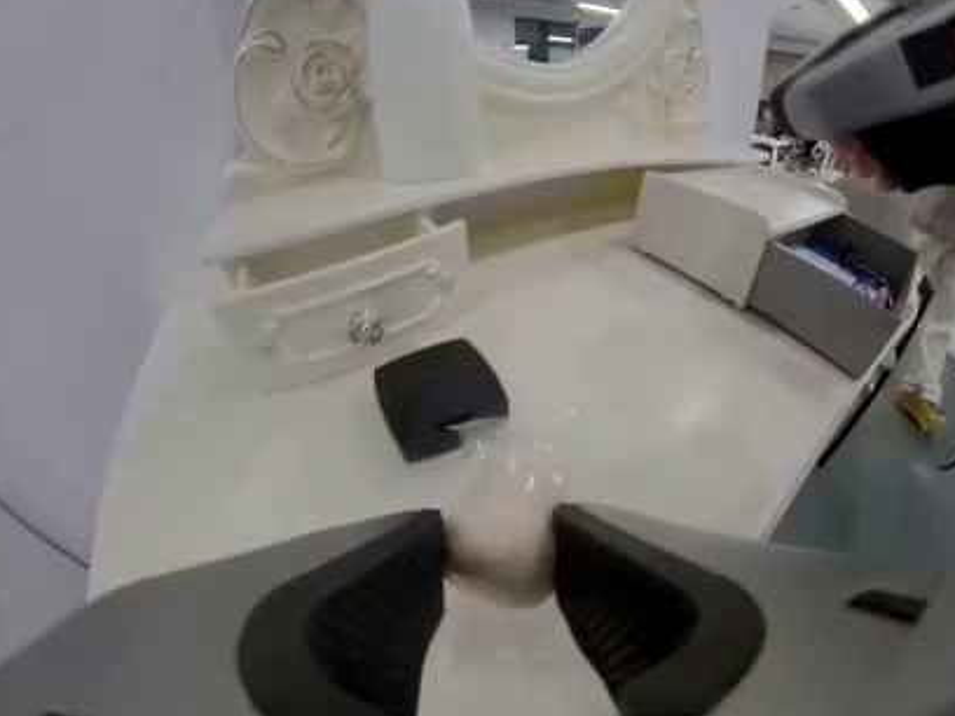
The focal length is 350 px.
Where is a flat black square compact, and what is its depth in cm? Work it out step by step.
Location: (438, 396)
Edge pixels: (387, 421), (494, 374)
Apparent span = √((494 − 387)² + (421 − 374)²) = 117 px
Physical span ≈ 6.4 cm
Depth = focal length × physical span ÷ apparent span = 350 × 6.4 ÷ 117 = 19.1 cm
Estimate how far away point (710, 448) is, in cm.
17.3
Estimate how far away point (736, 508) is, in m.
0.144
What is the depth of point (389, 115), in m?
0.251
